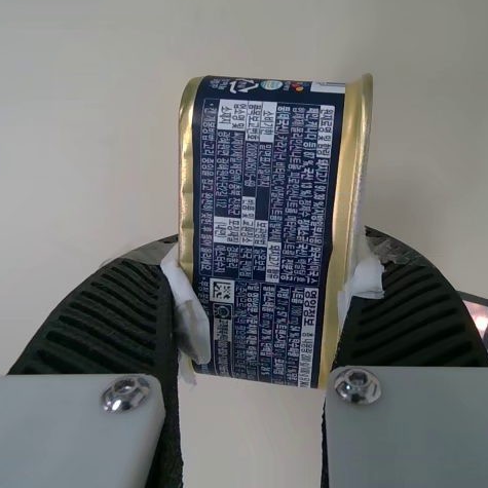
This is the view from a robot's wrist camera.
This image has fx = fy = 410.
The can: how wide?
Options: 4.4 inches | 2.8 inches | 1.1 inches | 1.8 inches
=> 1.8 inches
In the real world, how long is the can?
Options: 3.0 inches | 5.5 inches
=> 3.0 inches
